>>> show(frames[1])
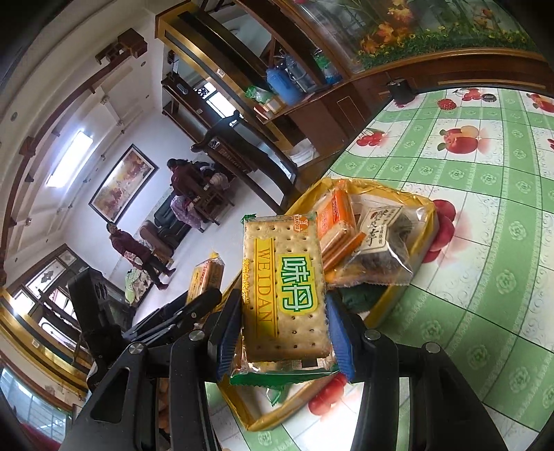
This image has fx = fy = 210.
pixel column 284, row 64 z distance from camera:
1254 mm
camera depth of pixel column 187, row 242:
3846 mm
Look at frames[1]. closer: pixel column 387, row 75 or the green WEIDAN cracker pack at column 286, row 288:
the green WEIDAN cracker pack at column 286, row 288
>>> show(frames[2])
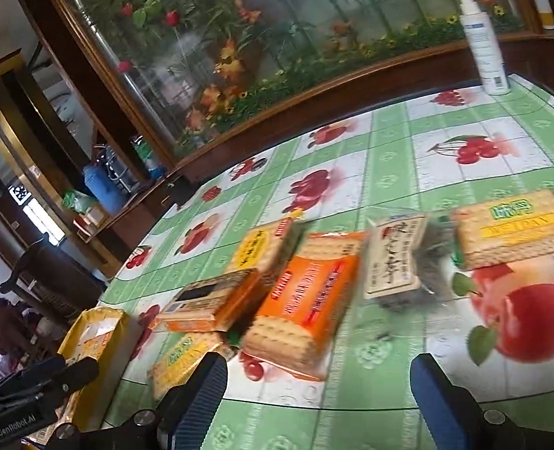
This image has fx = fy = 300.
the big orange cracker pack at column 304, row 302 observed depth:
199 mm
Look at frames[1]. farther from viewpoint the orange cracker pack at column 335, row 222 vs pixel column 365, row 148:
pixel column 365, row 148
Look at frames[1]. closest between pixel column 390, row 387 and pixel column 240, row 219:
pixel column 390, row 387
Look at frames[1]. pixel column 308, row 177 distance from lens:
1083 mm
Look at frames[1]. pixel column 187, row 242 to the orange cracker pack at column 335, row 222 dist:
4106 mm
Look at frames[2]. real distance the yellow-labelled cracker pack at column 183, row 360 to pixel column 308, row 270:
126 mm
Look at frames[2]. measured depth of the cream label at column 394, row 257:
161 mm
